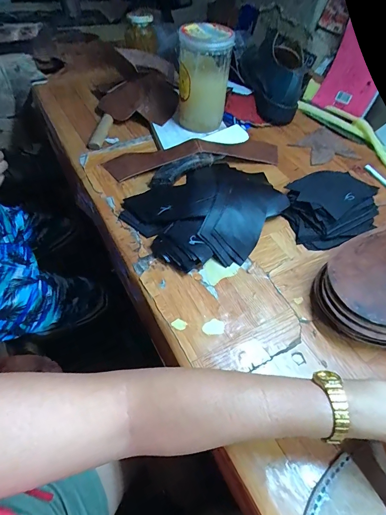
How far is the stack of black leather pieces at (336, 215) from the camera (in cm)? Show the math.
Edges: (282, 214), (377, 214)
Physical size ≈ 16.0 cm
Size in pixels = 377 - 282 = 95 px
Focal length ≈ 320 px
Distance = focal length * physical size / size in pixels = 320 * 16.0 / 95 = 53.9 cm
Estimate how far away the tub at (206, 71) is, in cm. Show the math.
Edges: (206, 22), (205, 133)
Physical size ≈ 21.4 cm
Size in pixels = sqrt((206 - 205)^2 + (133 - 22)^2) = 111 px
Distance = focal length * physical size / size in pixels = 320 * 21.4 / 111 = 61.7 cm
